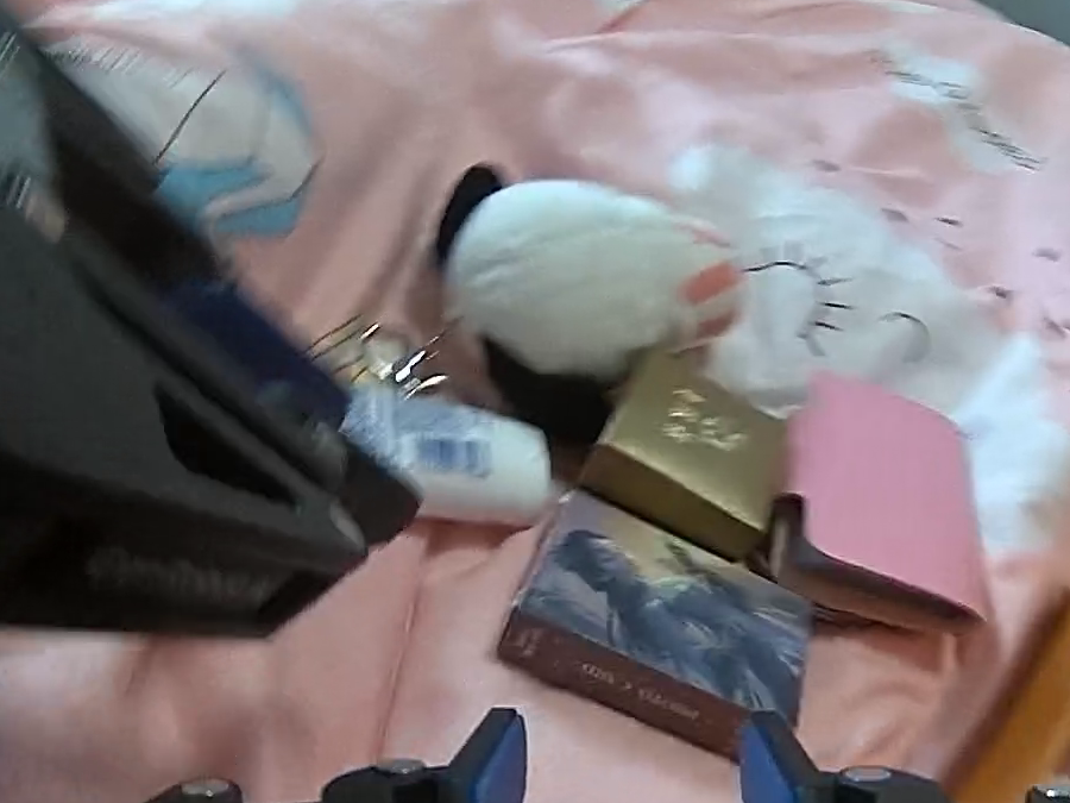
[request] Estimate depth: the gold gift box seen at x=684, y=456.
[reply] 29.0 centimetres
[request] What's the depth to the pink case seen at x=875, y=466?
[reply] 32.4 centimetres
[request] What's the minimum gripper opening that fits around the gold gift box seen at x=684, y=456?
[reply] 6.0 centimetres
